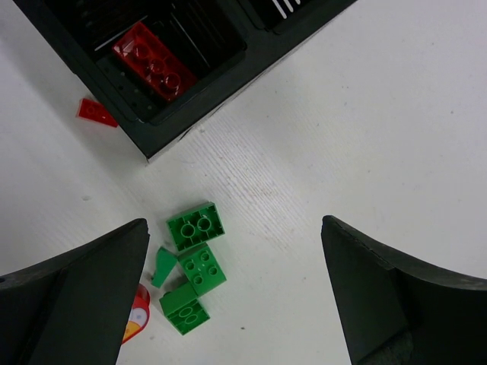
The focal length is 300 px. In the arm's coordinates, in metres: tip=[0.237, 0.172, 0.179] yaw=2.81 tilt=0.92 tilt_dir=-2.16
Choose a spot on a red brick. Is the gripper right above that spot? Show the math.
Red brick: pixel (157, 61)
Spot straight below the gripper: (191, 205)
Offset right in the picture ≈ -0.032 m
Offset up in the picture ≈ 0.124 m
Picture right, in the arm's axes = (cos(yaw), sin(yaw)) = (cos(2.81), sin(2.81)) = (-0.946, 0.326)
Picture up, in the arm's axes = (-sin(yaw), cos(yaw)) = (-0.326, -0.946)
Move = offset right × picture right + offset up × picture up = -0.032 × (-0.946, 0.326) + 0.124 × (-0.326, -0.946) = (-0.010, -0.128) m
New position = tip + move = (0.237, 0.172) + (-0.010, -0.128) = (0.227, 0.044) m
Length of the move = √((-0.010)² + (-0.128)²) = 0.128 m
Lined up (within 0.02 m)? 0.128 ≥ 0.02, so no
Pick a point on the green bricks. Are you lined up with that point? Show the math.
Green bricks: pixel (197, 226)
Spot straight below the gripper: (191, 205)
Offset right in the picture ≈ 0.003 m
Offset up in the picture ≈ -0.018 m
Picture right, in the arm's axes = (cos(yaw), sin(yaw)) = (cos(2.81), sin(2.81)) = (-0.946, 0.326)
Picture up, in the arm's axes = (-sin(yaw), cos(yaw)) = (-0.326, -0.946)
Move = offset right × picture right + offset up × picture up = 0.003 × (-0.946, 0.326) + (-0.018) × (-0.326, -0.946) = (0.003, 0.018) m
New position = tip + move = (0.237, 0.172) + (0.003, 0.018) = (0.240, 0.190) m
Length of the move = √(0.003² + 0.018²) = 0.018 m
Lined up (within 0.02 m)? 0.018 < 0.02, so yes
